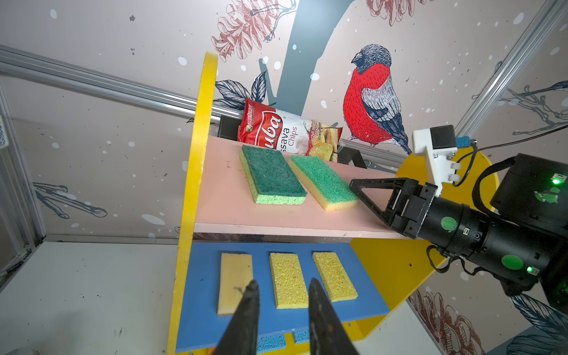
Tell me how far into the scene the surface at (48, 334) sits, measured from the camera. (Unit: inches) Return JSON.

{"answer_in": 15.2}

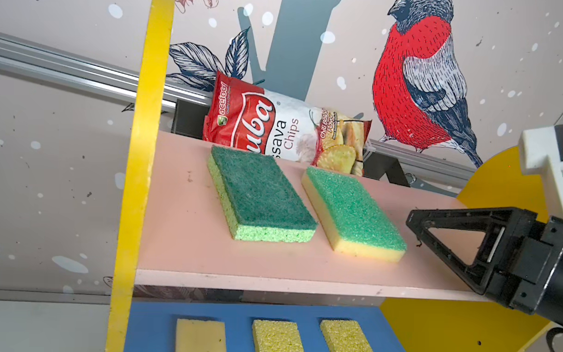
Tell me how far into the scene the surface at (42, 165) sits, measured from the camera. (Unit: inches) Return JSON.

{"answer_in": 19.2}

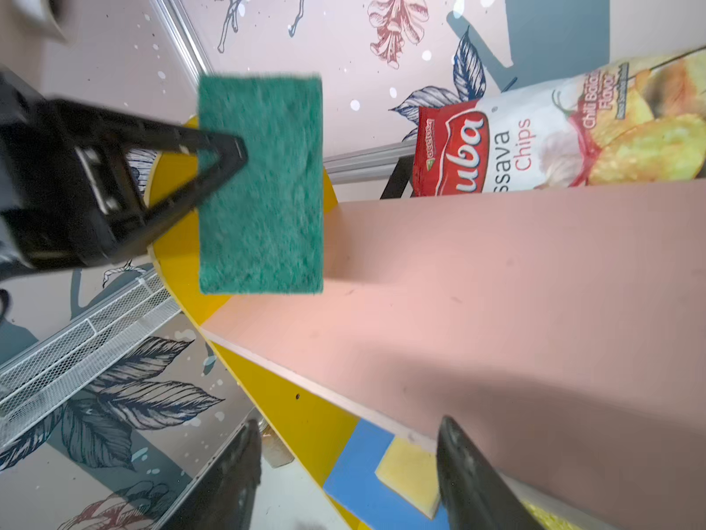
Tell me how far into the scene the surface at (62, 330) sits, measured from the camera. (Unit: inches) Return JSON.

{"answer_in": 18.2}

